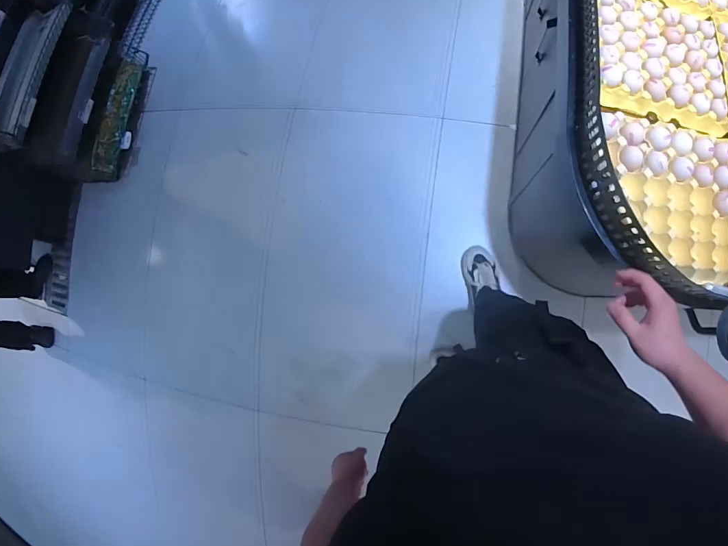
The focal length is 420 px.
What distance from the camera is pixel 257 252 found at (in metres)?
1.692

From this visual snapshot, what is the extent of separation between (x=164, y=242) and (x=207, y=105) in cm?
64.3

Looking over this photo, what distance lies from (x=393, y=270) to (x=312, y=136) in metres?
0.634

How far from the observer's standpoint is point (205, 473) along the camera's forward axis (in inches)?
71.85

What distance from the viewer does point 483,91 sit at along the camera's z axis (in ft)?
5.010

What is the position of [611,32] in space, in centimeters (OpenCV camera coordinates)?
(41.1, -43.5, 56.3)

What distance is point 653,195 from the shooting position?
1.864 ft

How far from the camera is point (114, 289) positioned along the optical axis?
1.875m

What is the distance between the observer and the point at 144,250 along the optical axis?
1.808 m

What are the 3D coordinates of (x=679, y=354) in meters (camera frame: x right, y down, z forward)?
(0.368, 0.105, 0.393)

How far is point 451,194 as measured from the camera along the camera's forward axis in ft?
5.030

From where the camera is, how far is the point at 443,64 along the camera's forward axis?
1.548 metres

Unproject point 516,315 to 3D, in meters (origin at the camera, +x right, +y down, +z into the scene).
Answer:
(0.263, 0.076, 0.698)

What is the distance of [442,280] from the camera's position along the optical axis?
1531 mm
